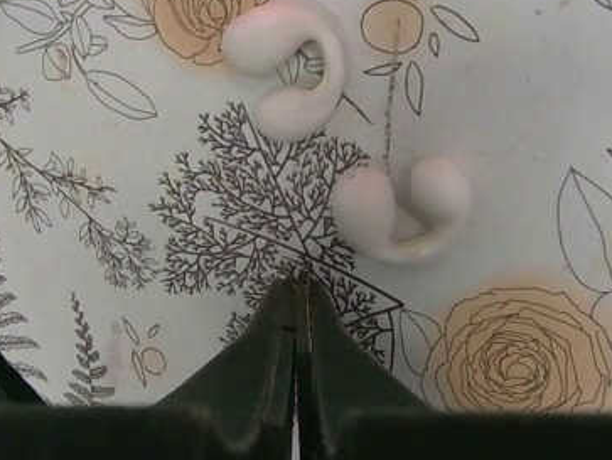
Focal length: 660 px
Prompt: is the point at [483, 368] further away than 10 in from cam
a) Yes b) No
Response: b

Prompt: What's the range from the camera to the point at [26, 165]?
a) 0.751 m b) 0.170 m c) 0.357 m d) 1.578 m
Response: b

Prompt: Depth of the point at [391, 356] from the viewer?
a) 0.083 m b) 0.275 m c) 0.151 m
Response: c

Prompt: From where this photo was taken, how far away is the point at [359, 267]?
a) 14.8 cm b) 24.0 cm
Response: a

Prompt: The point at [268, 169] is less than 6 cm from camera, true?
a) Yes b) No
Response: b

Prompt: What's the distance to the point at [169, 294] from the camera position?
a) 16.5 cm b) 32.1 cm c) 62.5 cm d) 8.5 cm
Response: a

